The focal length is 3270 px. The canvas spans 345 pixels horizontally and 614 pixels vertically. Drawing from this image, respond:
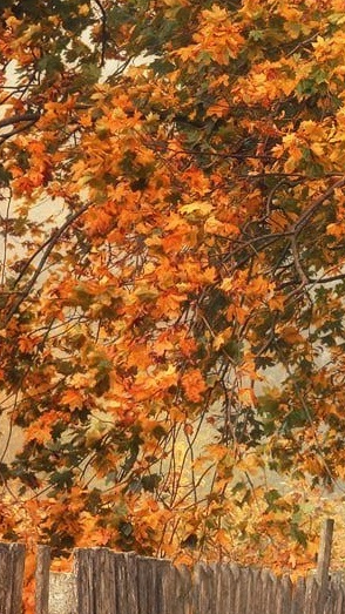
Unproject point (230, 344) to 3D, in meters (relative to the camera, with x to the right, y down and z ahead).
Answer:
(0.31, 0.20, 17.18)

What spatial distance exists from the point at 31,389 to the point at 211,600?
14.5 feet

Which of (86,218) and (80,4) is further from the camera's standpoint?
(80,4)

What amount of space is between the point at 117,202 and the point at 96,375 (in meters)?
1.48

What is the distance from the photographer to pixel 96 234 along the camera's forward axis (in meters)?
17.8

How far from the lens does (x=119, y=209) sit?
56.4 ft

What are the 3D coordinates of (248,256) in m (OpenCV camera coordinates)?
(0.44, -0.29, 19.05)

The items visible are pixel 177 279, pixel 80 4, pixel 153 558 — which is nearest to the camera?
pixel 153 558

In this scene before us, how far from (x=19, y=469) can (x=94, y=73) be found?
241cm

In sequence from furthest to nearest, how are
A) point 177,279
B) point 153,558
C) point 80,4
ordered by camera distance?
point 80,4, point 177,279, point 153,558

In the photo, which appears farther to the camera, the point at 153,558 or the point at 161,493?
the point at 161,493

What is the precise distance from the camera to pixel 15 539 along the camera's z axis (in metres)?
19.8

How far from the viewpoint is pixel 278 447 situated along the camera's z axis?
23.6 meters

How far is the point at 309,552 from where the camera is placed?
17381 millimetres

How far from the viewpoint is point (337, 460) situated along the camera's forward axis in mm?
24154

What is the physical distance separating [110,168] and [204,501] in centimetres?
182

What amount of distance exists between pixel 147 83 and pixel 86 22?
14.0 feet

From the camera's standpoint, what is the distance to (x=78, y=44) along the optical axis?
2268 cm

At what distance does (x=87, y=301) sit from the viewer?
16.6m

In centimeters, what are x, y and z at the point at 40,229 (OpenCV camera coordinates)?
(-98, -58, 2443)

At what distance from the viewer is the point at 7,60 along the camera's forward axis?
19859mm

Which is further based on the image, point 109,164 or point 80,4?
point 80,4

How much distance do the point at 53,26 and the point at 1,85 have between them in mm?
3037
